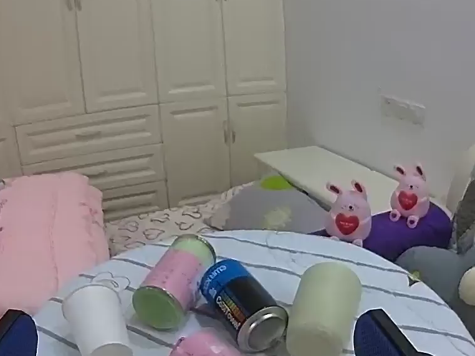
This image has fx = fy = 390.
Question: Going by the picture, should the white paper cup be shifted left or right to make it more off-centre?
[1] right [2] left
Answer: 2

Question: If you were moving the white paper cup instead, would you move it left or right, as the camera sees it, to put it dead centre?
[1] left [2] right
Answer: 2

